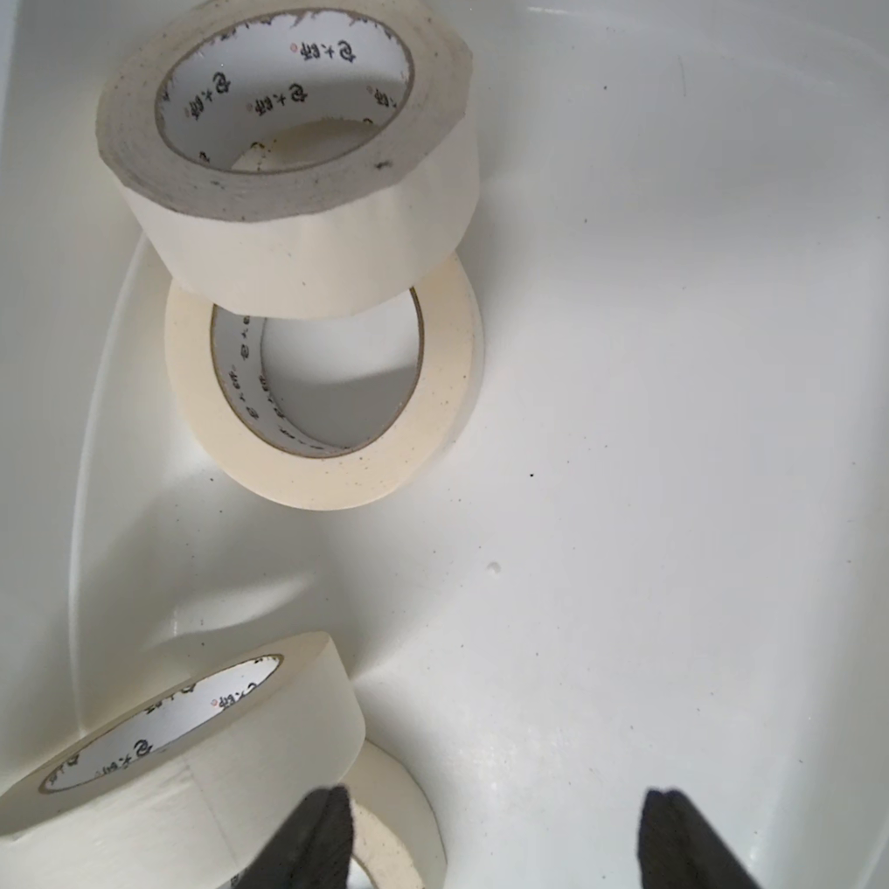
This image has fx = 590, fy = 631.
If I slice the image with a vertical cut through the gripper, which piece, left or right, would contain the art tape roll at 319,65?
left
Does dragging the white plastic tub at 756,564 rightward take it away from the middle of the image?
yes
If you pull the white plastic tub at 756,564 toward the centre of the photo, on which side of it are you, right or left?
left
